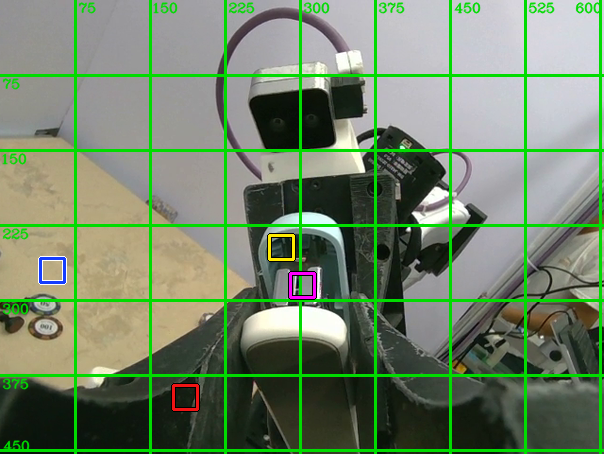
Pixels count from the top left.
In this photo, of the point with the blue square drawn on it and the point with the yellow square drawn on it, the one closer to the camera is the point with the yellow square drawn on it.
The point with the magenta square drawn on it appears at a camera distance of 13 cm.
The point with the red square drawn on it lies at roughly 6 cm from the camera.
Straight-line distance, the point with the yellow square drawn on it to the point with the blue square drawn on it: 63 cm.
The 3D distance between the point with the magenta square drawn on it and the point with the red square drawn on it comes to 7 cm.
